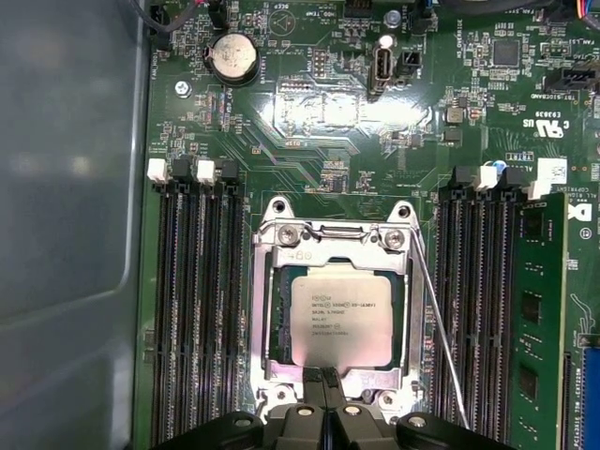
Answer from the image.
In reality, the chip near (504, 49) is 1.1 centimeters wide.
